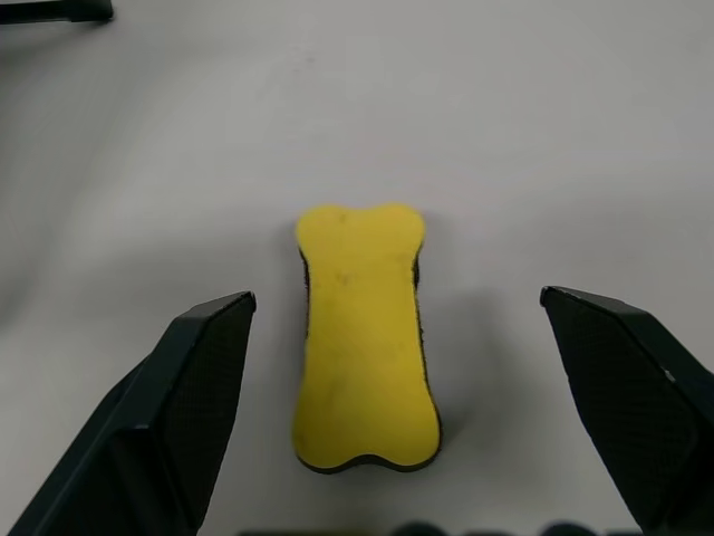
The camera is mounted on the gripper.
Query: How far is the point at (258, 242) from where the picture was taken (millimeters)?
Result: 137 millimetres
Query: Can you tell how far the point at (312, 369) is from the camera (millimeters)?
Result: 101 millimetres
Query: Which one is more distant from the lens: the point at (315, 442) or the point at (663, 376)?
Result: the point at (315, 442)
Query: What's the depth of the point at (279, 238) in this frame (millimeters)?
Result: 138 millimetres
